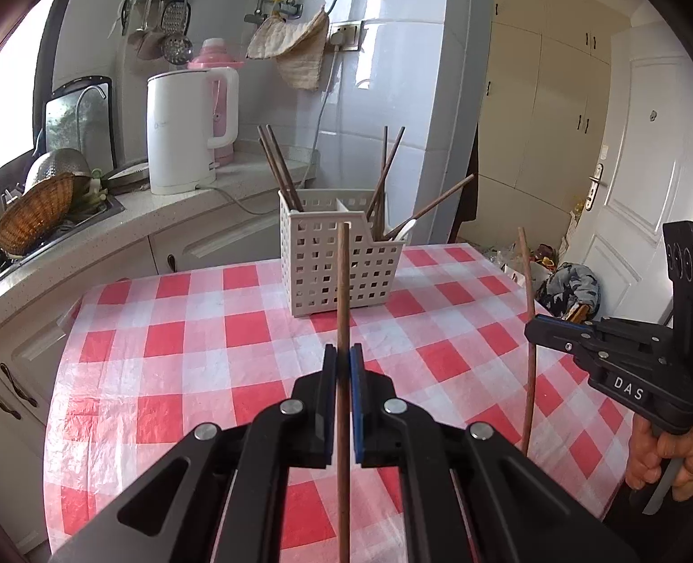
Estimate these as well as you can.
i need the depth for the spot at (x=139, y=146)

592 millimeters.

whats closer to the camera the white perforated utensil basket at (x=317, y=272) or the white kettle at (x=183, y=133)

The white perforated utensil basket is closer to the camera.

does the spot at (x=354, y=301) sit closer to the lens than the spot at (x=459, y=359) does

No.

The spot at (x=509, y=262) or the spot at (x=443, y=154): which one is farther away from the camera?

The more distant is the spot at (x=509, y=262).

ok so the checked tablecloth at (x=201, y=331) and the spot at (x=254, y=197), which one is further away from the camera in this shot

The spot at (x=254, y=197) is further.

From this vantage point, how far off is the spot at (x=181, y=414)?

Somewhere near 219 millimeters.

